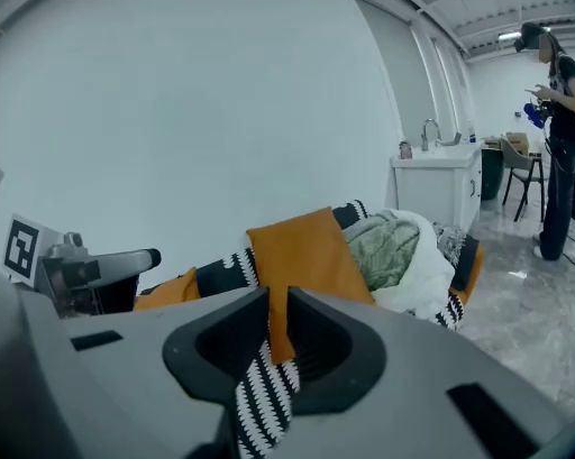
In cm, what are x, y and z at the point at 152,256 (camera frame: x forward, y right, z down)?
(16.4, -15.3, 3.5)

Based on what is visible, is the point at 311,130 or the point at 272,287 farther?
the point at 311,130

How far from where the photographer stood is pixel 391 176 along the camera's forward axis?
3.517 ft

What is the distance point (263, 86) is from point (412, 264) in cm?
94.5

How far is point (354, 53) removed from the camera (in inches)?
28.18

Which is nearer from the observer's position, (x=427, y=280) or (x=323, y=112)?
(x=427, y=280)

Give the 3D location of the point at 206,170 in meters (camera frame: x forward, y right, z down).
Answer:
(0.627, -0.337, -0.240)

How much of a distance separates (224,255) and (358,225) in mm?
640

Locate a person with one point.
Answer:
(558, 132)

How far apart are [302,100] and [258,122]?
0.27 m

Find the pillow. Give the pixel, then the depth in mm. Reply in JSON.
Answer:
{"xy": [306, 246], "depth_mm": 646}

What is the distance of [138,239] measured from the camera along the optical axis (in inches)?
23.09

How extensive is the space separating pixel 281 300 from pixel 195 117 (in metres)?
0.77

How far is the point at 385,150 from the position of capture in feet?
3.26

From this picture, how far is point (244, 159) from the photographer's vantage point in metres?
0.68

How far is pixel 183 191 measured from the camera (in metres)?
0.61

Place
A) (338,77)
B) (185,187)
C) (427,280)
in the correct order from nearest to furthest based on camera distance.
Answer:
1. (427,280)
2. (185,187)
3. (338,77)

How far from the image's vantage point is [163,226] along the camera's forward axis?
61.7cm

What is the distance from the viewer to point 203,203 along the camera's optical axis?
2.168ft
